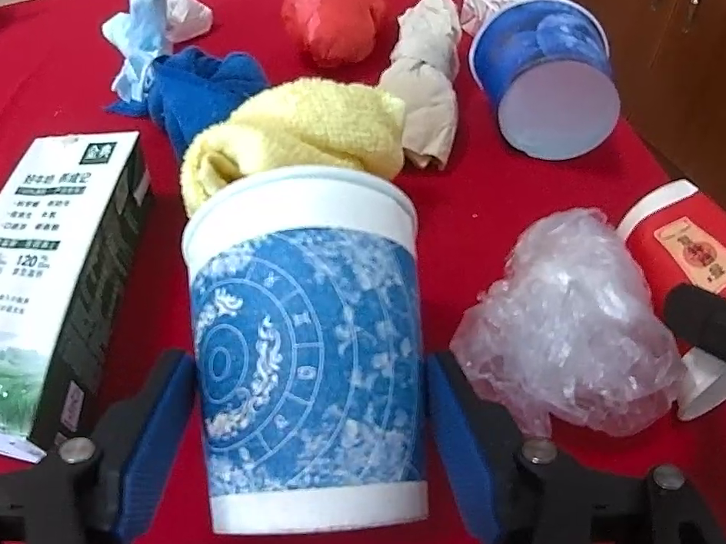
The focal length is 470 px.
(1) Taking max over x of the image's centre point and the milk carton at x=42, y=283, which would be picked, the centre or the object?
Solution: The centre.
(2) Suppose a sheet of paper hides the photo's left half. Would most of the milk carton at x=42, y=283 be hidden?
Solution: Yes.
